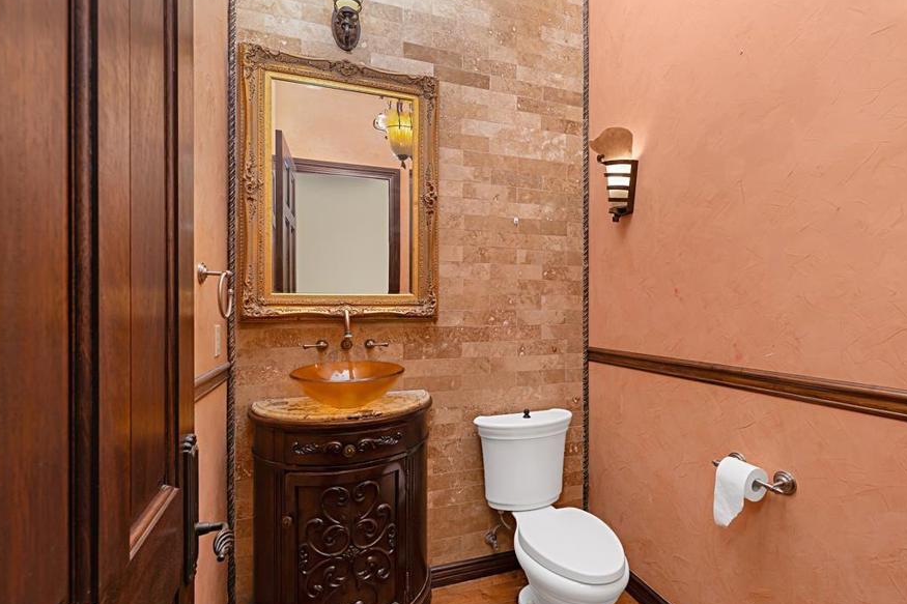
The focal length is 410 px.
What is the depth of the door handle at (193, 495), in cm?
71.2
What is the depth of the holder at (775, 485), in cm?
125.5
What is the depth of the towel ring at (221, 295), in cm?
128.0
